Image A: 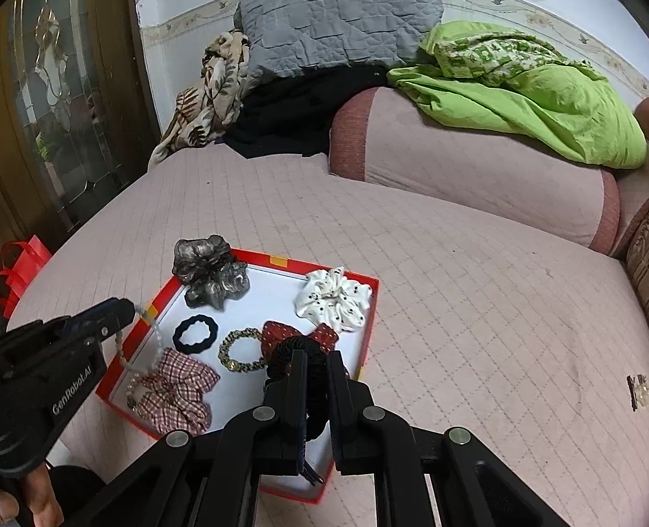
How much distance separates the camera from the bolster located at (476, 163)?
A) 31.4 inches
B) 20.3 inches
B
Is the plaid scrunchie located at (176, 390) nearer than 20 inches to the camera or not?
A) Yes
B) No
A
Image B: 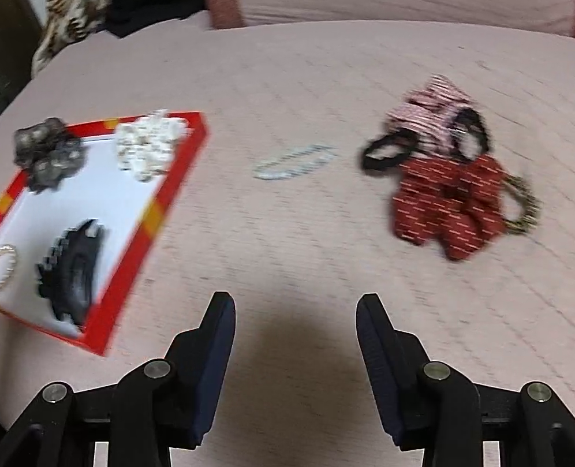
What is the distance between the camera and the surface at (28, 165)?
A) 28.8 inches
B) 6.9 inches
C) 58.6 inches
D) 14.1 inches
D
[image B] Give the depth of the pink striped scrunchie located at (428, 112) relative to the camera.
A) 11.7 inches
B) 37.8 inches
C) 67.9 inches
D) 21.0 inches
A
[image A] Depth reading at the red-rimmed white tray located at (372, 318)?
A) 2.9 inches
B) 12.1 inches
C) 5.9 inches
B
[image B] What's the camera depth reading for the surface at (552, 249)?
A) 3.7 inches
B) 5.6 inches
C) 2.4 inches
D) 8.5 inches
D
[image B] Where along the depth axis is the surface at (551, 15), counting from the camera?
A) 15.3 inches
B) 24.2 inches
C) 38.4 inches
A
